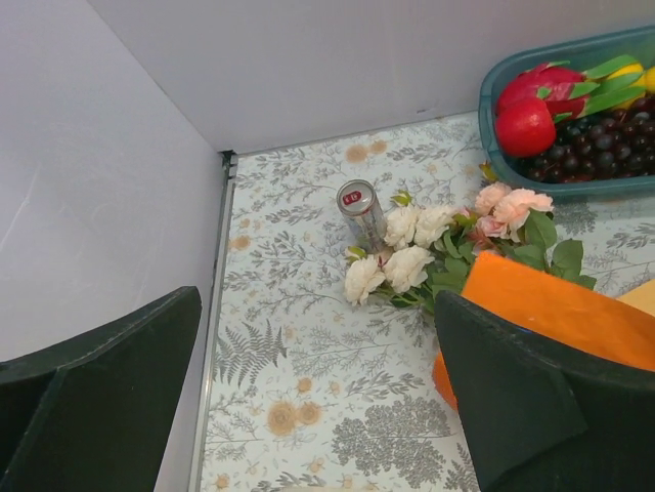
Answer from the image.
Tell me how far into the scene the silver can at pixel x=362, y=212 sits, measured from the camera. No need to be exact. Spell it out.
five hundred thirteen millimetres
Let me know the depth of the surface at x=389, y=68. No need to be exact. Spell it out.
six hundred twenty-eight millimetres
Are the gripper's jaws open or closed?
The gripper's jaws are open.
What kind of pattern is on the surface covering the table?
Leafy, floral print
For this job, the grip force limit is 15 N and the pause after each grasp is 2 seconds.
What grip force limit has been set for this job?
The grip force limit is 15 N.
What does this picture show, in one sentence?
A gripper reaches over a table with a botanical-print covering that holds a can, pale artificial-looking flowers, an orange object and a teal container of fruit.
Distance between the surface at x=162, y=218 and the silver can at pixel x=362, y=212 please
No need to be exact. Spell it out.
three hundred seventeen millimetres
